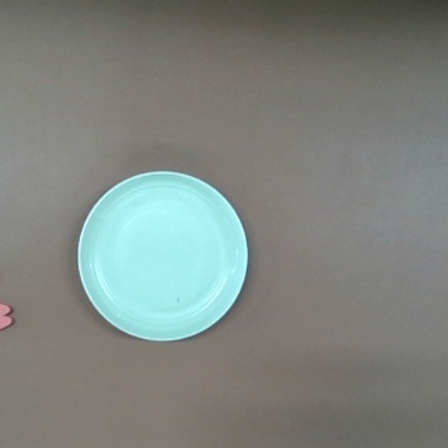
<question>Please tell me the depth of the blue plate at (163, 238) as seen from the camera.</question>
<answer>59.2 centimeters</answer>
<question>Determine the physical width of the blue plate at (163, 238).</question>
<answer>19.8 centimeters</answer>
